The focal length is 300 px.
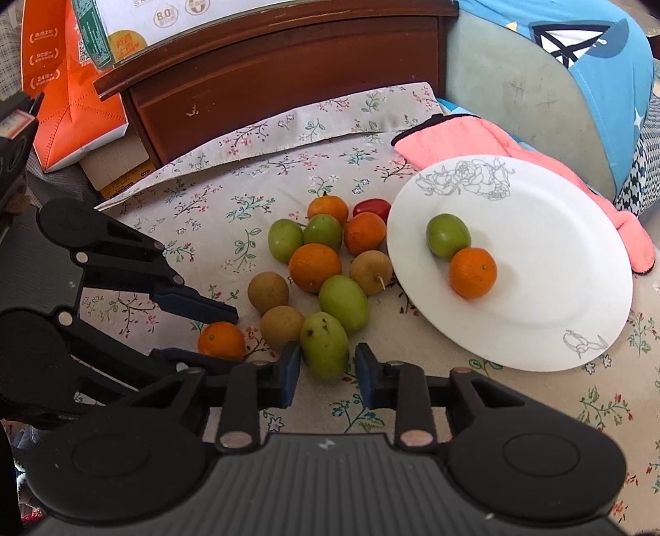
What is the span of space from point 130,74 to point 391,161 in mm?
304

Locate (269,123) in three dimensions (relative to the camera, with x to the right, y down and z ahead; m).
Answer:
(-0.066, -0.185, 0.332)

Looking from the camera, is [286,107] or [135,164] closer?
[286,107]

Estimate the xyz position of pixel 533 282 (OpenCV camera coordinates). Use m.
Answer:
(0.144, 0.004, 0.178)

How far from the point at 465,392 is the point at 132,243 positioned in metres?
0.180

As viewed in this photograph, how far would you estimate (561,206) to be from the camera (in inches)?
8.05

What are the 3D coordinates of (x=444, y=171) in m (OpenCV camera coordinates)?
(0.104, -0.092, 0.243)

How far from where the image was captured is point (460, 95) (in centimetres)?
39.4

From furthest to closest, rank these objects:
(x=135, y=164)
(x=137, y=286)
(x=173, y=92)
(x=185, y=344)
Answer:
(x=135, y=164) > (x=173, y=92) > (x=185, y=344) > (x=137, y=286)

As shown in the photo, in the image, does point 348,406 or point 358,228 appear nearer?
point 348,406

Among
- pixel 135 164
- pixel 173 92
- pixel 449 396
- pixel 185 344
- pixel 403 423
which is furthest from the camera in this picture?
pixel 135 164

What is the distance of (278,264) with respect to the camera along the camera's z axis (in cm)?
23.0

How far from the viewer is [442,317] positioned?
0.553 feet

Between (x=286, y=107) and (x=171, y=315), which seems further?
(x=286, y=107)

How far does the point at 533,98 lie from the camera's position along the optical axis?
0.898 feet

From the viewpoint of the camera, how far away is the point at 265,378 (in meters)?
0.098

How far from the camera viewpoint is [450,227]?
0.608 ft

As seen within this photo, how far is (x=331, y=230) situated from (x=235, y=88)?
0.243 metres

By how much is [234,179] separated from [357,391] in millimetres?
268

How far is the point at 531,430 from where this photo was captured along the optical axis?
0.051 meters

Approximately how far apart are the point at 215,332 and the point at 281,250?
76mm

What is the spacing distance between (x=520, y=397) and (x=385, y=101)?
398 millimetres

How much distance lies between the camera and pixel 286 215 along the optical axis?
26.1cm
